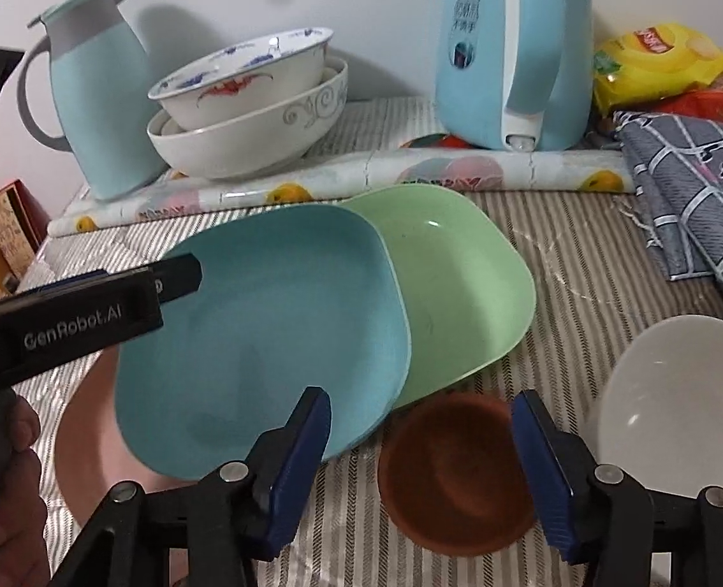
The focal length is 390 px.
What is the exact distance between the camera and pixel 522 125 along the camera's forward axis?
0.264 m

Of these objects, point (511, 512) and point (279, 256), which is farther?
point (279, 256)

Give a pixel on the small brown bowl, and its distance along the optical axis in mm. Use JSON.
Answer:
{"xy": [457, 484], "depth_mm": 157}

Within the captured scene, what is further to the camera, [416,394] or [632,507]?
[416,394]

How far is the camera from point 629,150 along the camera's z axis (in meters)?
0.225

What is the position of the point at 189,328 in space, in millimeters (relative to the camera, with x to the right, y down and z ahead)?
(-96, 19, 202)

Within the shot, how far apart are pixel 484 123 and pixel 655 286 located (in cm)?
18.3

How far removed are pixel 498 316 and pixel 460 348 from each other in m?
0.027

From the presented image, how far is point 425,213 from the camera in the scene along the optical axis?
253mm

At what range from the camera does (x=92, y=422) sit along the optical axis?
20.4cm

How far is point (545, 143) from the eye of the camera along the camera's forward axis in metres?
0.276

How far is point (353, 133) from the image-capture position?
0.364m

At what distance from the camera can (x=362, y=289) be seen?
0.194m

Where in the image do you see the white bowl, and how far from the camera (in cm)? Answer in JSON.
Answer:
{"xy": [699, 430], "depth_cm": 14.5}

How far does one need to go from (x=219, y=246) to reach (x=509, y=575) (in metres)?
0.223

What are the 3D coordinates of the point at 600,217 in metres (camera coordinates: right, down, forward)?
(0.178, -0.059, 0.251)

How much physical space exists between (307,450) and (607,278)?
0.718ft

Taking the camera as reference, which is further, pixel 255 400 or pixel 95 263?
pixel 95 263

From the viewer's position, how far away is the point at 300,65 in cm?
27.0
